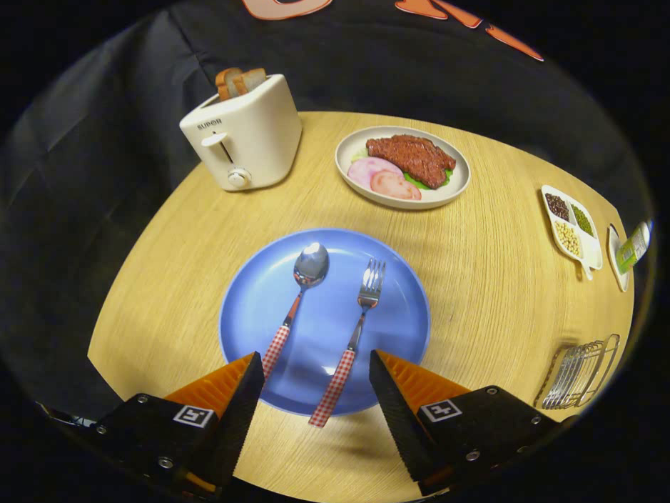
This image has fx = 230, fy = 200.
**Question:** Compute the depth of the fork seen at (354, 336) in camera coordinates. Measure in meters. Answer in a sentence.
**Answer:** Seen from the camera, the fork seen at (354, 336) lies at a depth of 0.204m.

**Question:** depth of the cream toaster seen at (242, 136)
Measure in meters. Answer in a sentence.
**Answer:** Measured from the camera, the cream toaster seen at (242, 136) is 0.250m away.

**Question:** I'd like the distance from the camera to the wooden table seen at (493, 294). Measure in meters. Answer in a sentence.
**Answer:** The z-distance from the camera to the wooden table seen at (493, 294) is 0.217m.

